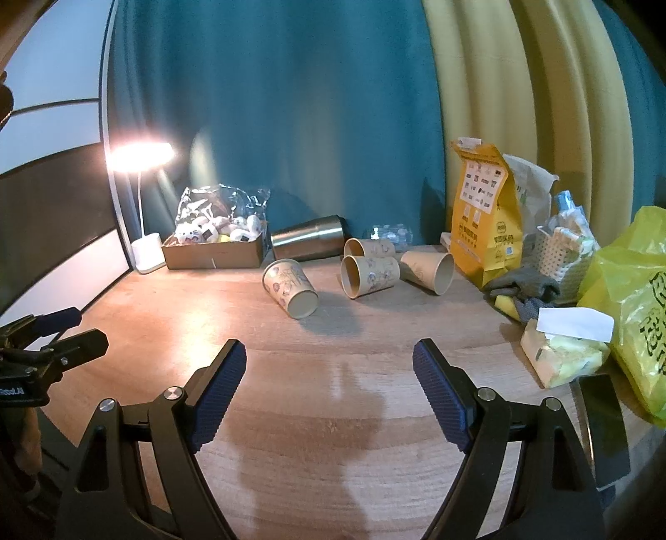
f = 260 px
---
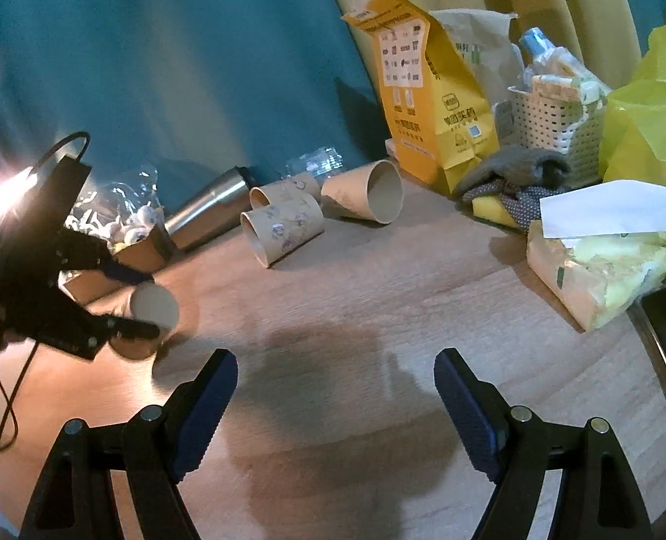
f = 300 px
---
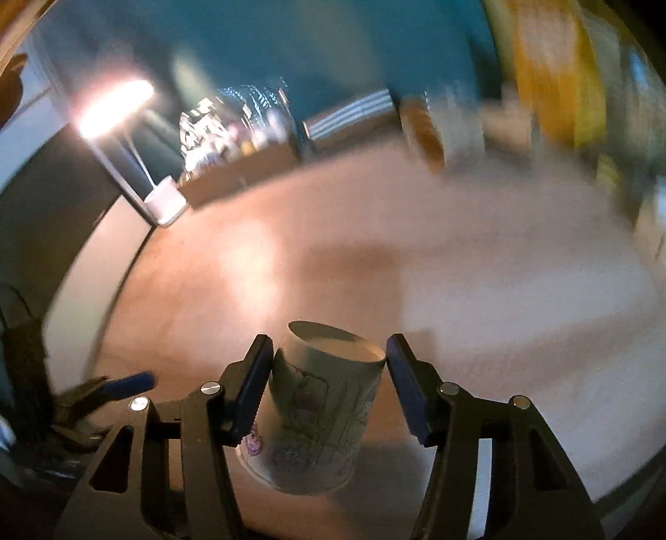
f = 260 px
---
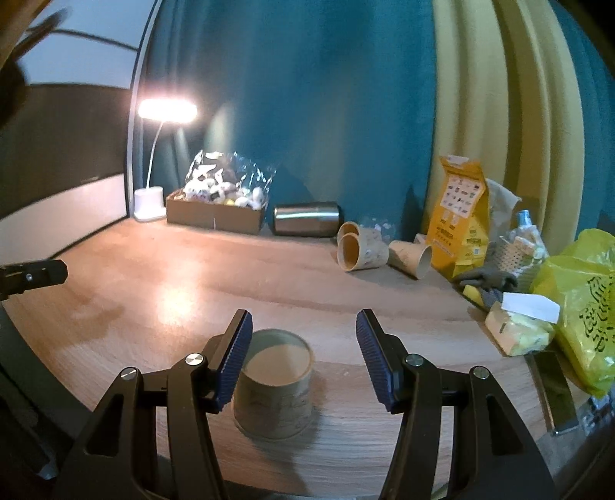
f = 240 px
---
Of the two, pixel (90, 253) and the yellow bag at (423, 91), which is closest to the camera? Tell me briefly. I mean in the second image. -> Pixel (90, 253) is in front.
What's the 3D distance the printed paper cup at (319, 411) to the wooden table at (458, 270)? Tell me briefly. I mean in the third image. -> Estimated: 18.1 cm.
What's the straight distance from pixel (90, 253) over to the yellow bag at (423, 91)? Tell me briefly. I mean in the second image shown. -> Looks like 37.3 cm.
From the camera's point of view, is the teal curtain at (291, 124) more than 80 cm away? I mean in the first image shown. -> no
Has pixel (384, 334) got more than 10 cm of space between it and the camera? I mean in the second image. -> yes
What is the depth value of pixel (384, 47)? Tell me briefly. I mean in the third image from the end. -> The depth is 32.0 cm.
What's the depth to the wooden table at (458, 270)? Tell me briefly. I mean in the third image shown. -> Depth: 21.2 cm.
